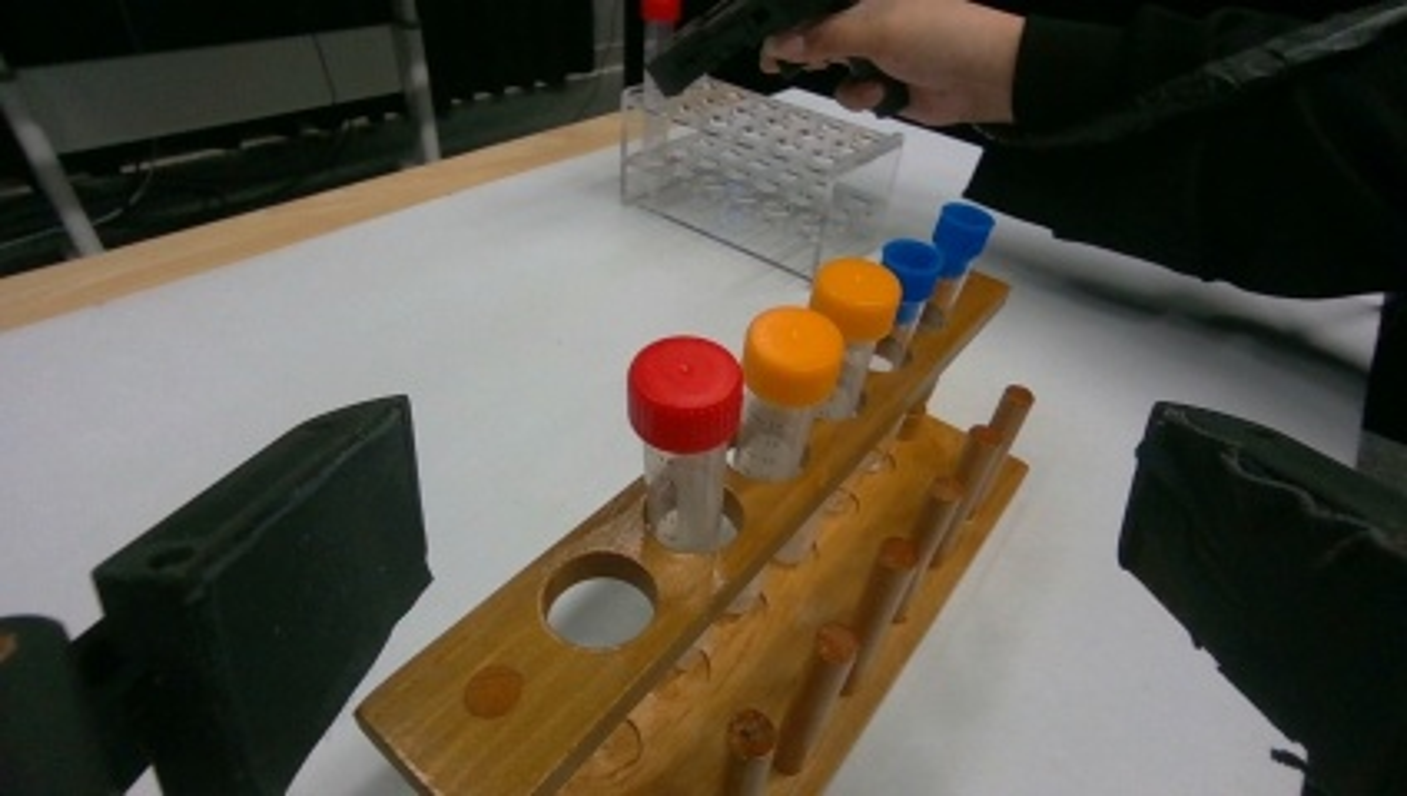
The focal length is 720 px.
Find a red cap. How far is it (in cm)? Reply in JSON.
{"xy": [685, 373], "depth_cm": 12.6}
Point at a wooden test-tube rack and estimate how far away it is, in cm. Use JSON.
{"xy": [516, 711], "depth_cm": 12.4}
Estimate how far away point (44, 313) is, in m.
0.372
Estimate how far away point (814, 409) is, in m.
0.155
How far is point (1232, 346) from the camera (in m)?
0.406
